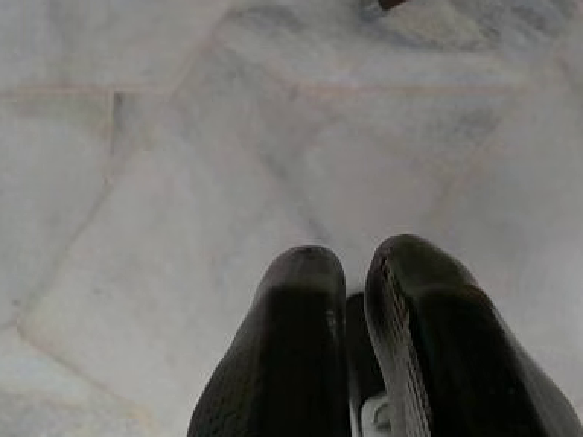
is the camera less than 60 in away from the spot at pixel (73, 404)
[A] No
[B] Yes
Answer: B
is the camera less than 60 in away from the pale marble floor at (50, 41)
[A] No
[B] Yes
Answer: B
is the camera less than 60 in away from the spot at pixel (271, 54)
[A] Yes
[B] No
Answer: A
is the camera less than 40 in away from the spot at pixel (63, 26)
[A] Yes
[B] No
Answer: A
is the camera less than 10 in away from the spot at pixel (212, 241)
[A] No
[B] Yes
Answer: A
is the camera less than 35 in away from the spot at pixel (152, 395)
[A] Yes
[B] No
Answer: A
